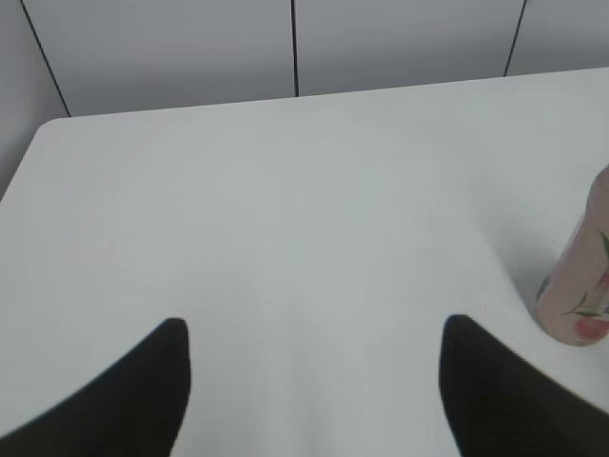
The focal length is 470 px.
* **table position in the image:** x=286, y=218
